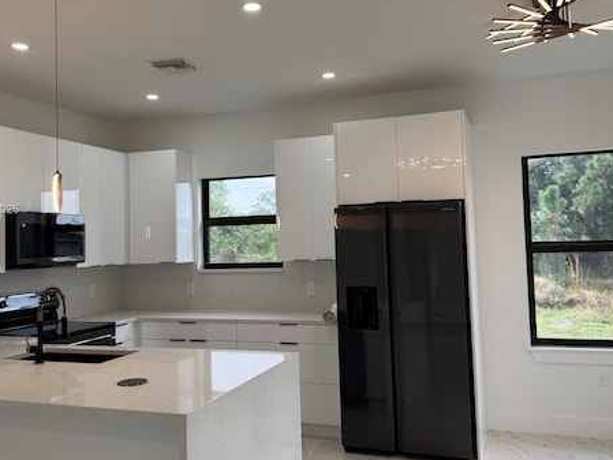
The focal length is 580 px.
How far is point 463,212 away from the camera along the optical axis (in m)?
4.15

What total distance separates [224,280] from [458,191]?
236 centimetres

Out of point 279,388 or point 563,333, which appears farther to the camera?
point 563,333

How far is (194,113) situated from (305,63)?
1.81 m

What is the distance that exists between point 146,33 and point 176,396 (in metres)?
2.11

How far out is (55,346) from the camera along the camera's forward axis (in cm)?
346

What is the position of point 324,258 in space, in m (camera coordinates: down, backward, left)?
(0.24, -4.91, -0.15)

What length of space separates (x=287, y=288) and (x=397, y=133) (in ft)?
5.79

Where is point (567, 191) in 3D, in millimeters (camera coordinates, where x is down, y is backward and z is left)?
(-308, -4725, -2074)

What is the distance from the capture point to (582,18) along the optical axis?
11.2 ft

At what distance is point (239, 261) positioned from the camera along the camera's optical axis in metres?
5.49

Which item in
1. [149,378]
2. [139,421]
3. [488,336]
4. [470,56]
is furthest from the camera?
[488,336]

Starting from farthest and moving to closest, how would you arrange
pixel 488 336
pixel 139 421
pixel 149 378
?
pixel 488 336 > pixel 149 378 > pixel 139 421

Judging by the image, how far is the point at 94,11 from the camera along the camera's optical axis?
2952 millimetres

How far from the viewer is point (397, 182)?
4376 millimetres

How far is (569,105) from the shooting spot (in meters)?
4.61

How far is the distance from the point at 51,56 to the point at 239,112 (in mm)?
2055

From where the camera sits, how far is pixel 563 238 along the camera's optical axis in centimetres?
475

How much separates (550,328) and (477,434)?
1196 millimetres

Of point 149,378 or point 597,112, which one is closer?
point 149,378

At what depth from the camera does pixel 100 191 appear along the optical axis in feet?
16.5

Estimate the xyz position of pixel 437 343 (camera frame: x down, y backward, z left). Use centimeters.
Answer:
(78, -411, -91)

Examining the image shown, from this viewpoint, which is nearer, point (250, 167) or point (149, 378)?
point (149, 378)
